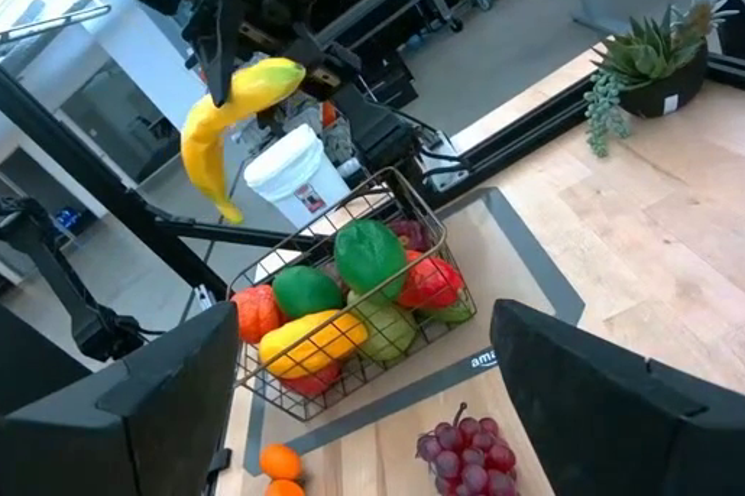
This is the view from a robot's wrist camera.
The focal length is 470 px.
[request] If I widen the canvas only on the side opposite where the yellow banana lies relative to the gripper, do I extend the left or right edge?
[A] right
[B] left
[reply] A
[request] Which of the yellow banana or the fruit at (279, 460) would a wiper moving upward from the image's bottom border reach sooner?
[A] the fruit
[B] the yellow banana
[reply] A
